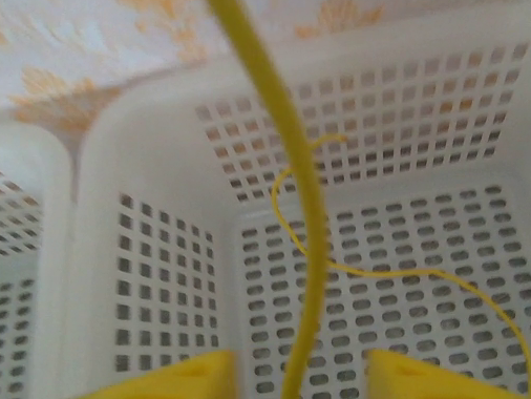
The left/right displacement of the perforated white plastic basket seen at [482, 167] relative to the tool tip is 0.113 m right.
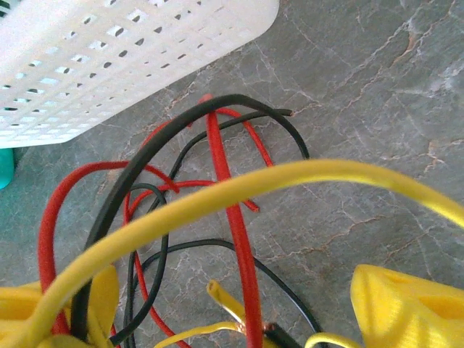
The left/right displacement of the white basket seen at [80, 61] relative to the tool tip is 0.061 m left.
